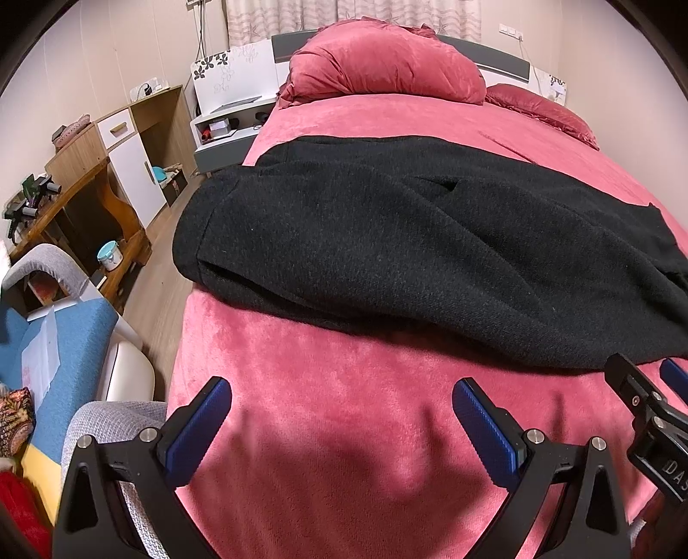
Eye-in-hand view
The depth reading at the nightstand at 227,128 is 126.6 cm.
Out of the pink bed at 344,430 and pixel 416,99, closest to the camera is the pink bed at 344,430.
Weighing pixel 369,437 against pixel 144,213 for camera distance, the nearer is pixel 369,437.
